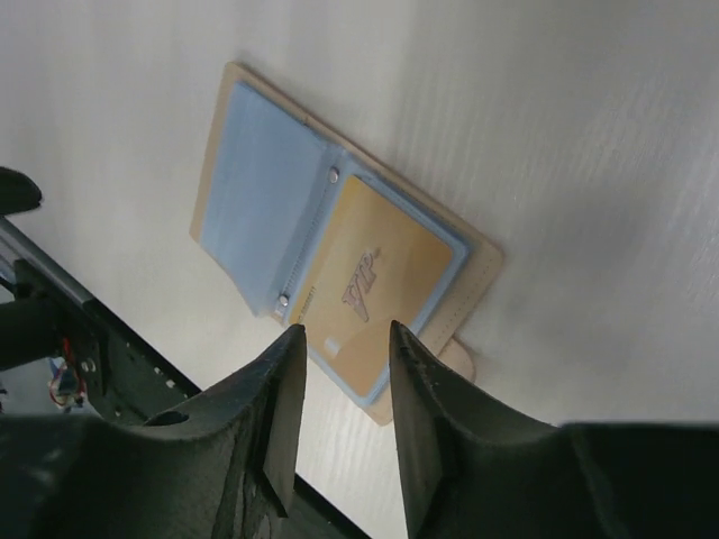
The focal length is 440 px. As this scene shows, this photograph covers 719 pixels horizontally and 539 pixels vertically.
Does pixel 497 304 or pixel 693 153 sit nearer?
pixel 693 153

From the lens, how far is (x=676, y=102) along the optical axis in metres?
0.112

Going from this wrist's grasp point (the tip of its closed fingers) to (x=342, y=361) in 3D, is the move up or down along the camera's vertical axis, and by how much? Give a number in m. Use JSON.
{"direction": "down", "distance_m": 0.021}

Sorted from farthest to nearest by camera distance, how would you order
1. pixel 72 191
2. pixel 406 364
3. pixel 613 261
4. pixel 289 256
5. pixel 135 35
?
1. pixel 72 191
2. pixel 135 35
3. pixel 289 256
4. pixel 613 261
5. pixel 406 364

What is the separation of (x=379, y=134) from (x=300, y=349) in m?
0.094

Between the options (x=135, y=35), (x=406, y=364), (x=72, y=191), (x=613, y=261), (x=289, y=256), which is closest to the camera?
(x=406, y=364)

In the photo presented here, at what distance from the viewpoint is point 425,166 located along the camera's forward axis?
16.1 cm

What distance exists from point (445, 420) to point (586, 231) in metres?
0.089

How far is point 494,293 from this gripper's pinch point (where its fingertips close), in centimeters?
5.3

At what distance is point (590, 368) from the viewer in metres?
0.141

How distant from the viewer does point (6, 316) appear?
39.5cm

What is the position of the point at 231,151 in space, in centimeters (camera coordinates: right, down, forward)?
(-6.5, -6.2, 22.3)

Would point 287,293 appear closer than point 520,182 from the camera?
No

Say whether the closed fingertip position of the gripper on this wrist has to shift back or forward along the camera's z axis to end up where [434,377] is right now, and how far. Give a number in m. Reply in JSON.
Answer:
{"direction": "back", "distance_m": 0.052}

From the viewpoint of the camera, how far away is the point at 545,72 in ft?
0.425

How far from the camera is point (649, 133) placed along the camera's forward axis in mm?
117

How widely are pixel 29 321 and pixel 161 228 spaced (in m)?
0.225

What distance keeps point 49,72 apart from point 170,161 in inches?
6.77

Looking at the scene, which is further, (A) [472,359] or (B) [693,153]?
(A) [472,359]

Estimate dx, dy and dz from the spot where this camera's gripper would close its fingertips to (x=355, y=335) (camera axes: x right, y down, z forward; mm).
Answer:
(2, 7, 46)

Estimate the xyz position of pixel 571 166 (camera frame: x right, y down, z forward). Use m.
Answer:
(0.063, -0.032, 0.131)

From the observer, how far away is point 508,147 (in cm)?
14.1

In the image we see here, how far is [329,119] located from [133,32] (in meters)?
0.161

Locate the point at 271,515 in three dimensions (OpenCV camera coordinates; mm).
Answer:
(-16, 45, 81)

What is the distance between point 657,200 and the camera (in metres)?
0.120

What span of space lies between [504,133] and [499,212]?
26mm

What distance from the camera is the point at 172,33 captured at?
233 millimetres
